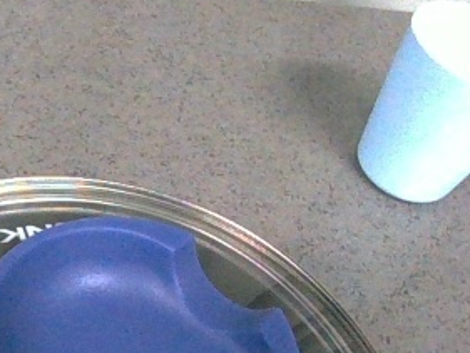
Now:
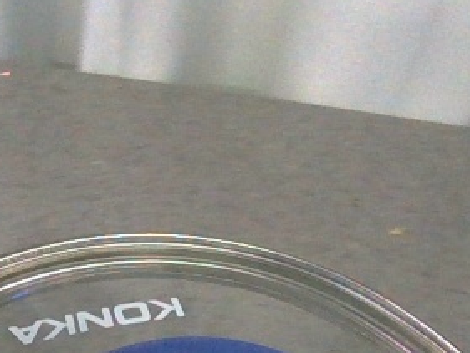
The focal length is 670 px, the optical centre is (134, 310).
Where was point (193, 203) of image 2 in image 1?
out of view
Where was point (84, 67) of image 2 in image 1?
out of view
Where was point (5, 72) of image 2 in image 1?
out of view
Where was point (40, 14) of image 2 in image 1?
out of view
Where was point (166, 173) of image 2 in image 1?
out of view
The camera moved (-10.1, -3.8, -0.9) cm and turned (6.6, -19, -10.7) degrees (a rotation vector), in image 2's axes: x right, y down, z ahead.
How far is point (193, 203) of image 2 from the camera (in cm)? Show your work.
In image 1: out of view, so can't triangulate
Depth: about 40.5 cm
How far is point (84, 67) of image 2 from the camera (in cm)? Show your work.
In image 1: out of view, so can't triangulate
Depth: about 48.3 cm
